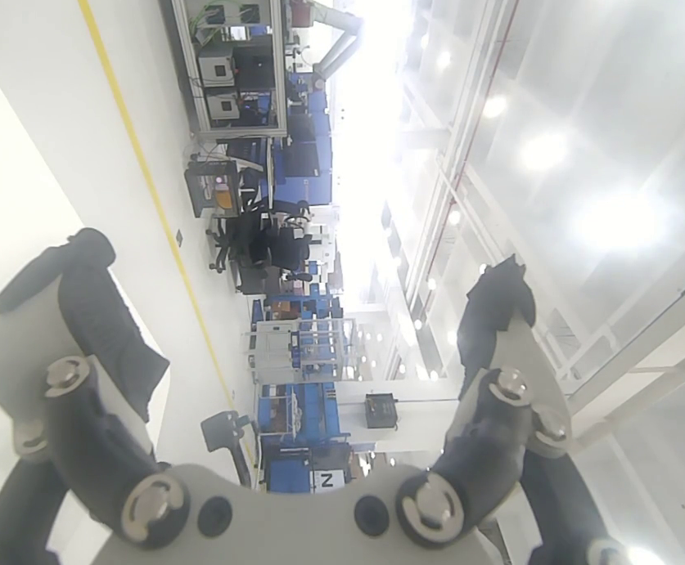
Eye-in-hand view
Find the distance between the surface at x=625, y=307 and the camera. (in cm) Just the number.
471.5
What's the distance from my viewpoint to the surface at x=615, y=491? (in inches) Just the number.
203.9
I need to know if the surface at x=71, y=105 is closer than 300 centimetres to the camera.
Yes
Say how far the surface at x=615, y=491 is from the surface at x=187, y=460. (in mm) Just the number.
5254
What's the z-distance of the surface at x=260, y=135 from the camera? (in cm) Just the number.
316.1
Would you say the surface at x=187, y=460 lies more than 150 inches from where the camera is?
No
